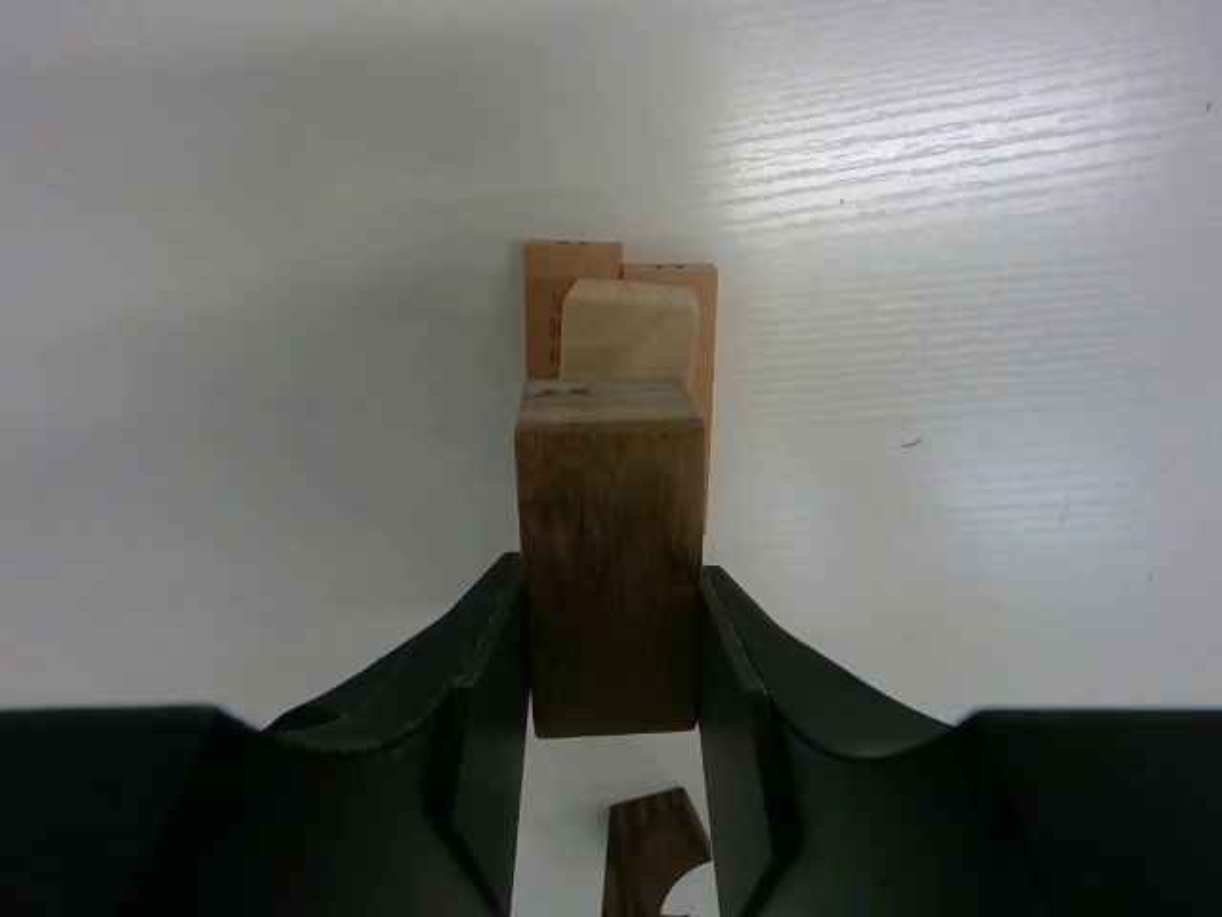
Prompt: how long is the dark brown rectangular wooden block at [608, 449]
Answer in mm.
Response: 63 mm

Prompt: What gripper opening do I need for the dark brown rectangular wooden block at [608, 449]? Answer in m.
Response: 0.029 m

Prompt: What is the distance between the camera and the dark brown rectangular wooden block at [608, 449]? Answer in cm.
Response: 11.7 cm

